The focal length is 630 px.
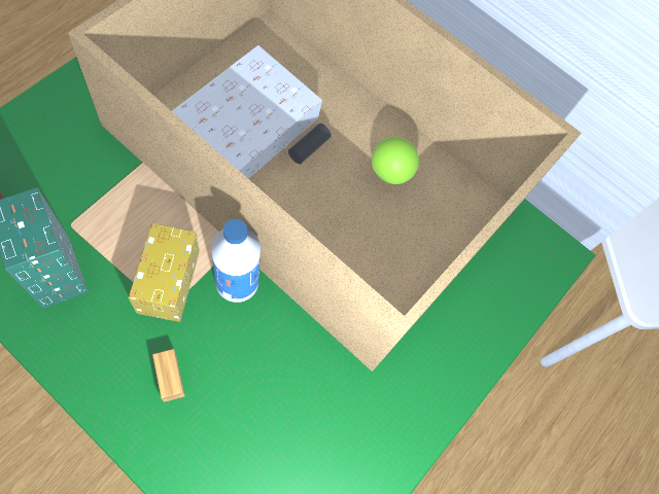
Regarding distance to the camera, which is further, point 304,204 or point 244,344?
point 304,204

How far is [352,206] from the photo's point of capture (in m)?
1.050

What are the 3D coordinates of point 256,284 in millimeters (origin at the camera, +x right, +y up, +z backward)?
(-109, -56, -952)

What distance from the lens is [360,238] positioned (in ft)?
3.377

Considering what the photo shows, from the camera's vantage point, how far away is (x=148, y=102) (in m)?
0.828

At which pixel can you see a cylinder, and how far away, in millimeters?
[309, 143], 1052 millimeters

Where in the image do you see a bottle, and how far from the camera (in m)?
(236, 261), 0.832 m

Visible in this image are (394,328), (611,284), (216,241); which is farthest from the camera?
(611,284)

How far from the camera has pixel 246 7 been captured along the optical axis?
3.704ft

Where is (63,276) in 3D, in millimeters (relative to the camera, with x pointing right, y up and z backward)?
(-362, -40, -864)

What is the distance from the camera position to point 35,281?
0.841 metres

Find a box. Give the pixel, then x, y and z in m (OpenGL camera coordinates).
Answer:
[38, 249], at (-0.364, -0.003, -0.793)

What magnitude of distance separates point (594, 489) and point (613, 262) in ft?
2.133

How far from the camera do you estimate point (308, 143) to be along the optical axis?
1.052 metres

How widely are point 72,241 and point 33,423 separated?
31.46 inches

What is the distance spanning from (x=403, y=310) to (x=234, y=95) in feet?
1.450

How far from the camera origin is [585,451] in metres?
1.688

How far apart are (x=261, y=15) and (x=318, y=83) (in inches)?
7.14

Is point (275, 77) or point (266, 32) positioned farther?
point (266, 32)

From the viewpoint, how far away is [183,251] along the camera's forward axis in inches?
35.61
